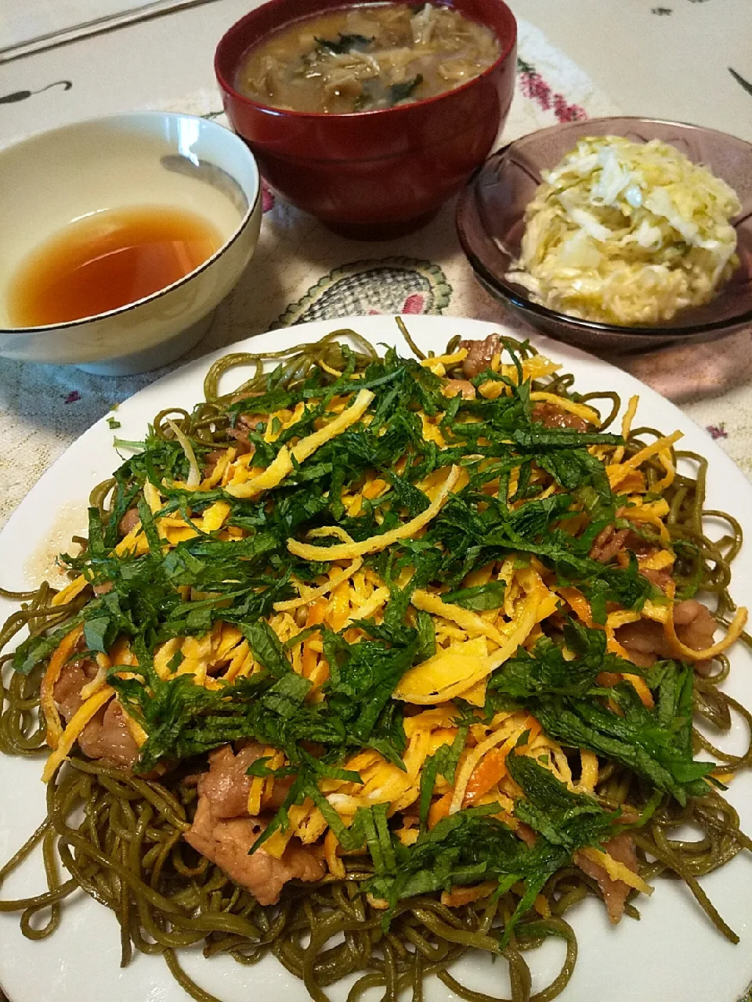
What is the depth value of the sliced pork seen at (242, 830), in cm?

29.4 cm

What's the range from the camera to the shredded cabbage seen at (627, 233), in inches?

16.3 in

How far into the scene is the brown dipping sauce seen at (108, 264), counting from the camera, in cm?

43.1 cm

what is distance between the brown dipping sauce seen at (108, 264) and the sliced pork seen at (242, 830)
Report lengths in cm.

24.7 cm

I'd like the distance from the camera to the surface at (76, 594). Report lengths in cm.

34.2 cm

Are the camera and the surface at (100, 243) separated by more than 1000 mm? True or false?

false

